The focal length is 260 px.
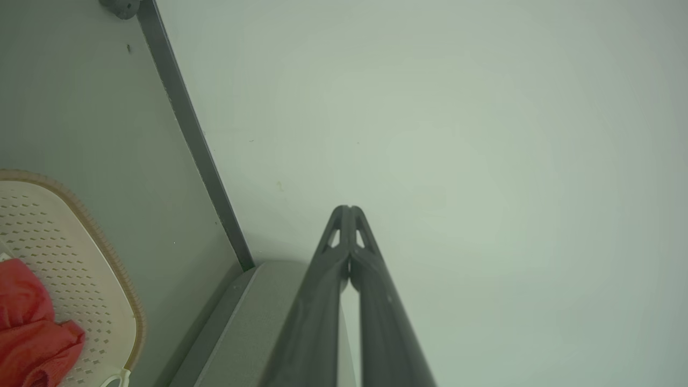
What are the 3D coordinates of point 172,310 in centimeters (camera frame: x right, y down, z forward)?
(-38.7, 23.2, 56.4)

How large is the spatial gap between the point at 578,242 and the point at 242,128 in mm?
849

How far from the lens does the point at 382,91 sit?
52.8 cm

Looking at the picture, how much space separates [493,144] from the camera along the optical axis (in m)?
0.55

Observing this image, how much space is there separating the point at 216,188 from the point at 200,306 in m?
0.31

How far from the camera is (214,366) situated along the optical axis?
22.34 inches

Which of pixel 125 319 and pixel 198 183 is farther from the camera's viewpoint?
pixel 198 183

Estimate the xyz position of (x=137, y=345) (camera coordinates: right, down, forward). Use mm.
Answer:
(-299, 199, 355)

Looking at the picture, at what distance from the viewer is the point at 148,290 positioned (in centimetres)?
50.7

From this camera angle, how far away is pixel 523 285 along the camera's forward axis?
70.8cm

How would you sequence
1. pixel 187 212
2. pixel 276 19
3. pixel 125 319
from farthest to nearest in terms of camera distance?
pixel 187 212, pixel 276 19, pixel 125 319

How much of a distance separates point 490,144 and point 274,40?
492 millimetres

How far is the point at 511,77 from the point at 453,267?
487 mm

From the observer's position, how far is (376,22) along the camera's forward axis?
469mm

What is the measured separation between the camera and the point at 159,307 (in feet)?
1.74

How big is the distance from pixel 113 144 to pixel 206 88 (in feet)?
0.71

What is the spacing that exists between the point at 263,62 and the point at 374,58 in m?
0.23

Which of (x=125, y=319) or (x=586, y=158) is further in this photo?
(x=586, y=158)

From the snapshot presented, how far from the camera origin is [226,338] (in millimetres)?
625

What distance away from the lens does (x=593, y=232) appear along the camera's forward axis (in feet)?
1.93

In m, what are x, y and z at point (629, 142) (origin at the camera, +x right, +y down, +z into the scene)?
(0.571, -0.131, 0.494)

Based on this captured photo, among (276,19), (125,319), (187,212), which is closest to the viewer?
(125,319)

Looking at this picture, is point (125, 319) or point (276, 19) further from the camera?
point (276, 19)
